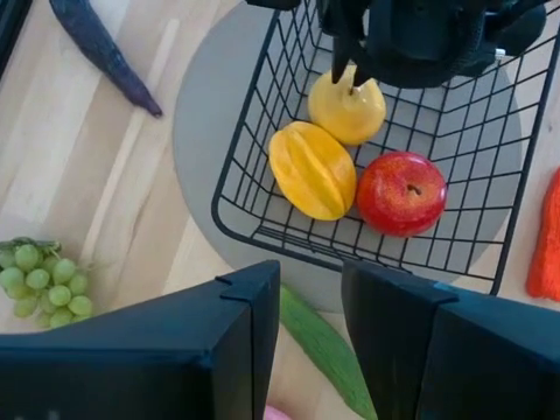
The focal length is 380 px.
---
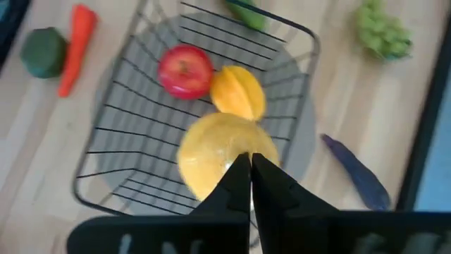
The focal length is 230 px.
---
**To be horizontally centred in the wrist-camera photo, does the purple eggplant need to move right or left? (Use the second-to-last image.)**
Right

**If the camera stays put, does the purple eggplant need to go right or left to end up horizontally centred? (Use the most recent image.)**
Left

